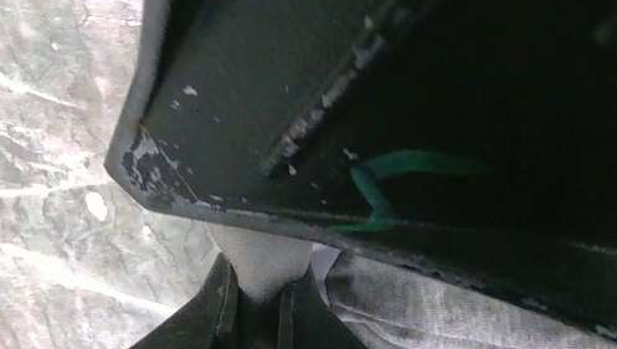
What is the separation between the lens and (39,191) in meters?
0.149

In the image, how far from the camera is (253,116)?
0.074 metres

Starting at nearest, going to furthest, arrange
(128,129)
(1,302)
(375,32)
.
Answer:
1. (375,32)
2. (128,129)
3. (1,302)

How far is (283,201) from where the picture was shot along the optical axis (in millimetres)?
82

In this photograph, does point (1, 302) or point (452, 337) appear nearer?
point (452, 337)

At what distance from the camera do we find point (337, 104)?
67 mm

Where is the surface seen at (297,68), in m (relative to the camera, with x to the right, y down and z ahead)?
(-0.001, -0.013, 0.066)

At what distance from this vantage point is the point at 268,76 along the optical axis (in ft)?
0.225

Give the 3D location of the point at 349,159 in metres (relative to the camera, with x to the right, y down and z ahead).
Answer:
(0.005, -0.002, 0.072)

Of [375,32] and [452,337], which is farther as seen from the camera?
[452,337]

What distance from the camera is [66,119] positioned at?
14.2 cm

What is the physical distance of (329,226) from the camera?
0.257 feet

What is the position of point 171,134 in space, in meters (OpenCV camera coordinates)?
(-0.021, -0.006, 0.083)

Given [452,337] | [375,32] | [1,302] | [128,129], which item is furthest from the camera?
[1,302]

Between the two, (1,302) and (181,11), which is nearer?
(181,11)

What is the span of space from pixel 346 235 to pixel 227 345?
0.114ft

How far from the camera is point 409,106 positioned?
2.47 inches

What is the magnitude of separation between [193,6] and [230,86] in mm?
11

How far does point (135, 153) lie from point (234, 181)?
1.9 cm

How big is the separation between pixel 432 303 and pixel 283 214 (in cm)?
6.8

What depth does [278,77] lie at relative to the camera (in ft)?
0.223

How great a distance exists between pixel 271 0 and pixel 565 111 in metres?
0.034

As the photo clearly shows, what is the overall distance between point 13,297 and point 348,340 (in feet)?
0.397
